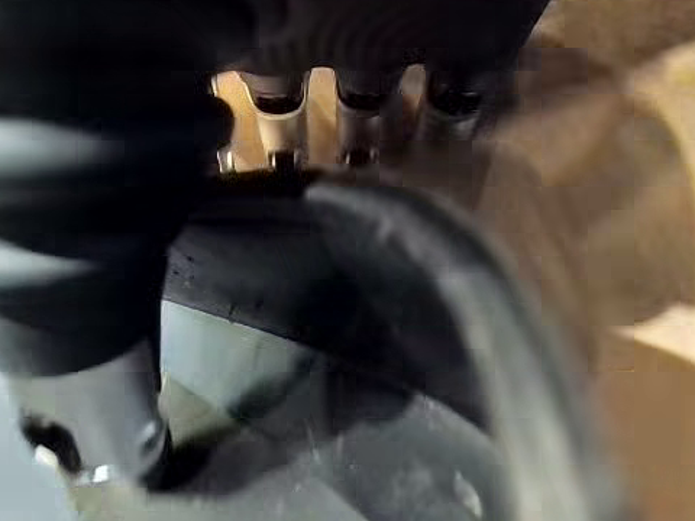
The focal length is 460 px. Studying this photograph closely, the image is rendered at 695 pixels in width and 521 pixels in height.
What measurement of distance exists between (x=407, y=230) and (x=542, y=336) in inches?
1.40

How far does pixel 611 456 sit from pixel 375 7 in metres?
0.099

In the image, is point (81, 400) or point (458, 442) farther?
point (458, 442)

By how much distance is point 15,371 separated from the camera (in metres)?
0.061

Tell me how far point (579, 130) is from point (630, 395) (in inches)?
3.30

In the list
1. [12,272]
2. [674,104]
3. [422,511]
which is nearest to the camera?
[12,272]

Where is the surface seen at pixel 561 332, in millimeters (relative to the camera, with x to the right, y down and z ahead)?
(54, 18, 117)

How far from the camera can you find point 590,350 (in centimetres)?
11.5

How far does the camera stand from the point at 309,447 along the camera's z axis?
109 mm

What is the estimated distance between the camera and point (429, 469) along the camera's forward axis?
0.098 m

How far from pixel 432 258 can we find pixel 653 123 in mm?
96

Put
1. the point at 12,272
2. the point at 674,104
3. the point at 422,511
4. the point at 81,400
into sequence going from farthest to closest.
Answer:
the point at 674,104, the point at 422,511, the point at 81,400, the point at 12,272

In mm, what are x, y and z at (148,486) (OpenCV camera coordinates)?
(-51, 58, 114)

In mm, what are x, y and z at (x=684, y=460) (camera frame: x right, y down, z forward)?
(72, 43, 98)

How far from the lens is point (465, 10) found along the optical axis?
0.073 m

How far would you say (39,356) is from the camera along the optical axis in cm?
6.1

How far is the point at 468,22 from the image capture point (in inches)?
3.00

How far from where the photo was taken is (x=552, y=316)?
0.392ft

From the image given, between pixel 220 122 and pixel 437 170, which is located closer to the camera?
pixel 220 122

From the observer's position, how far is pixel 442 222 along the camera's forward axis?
0.102m

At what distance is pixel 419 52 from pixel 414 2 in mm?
13

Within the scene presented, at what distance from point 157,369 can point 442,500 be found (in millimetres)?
63
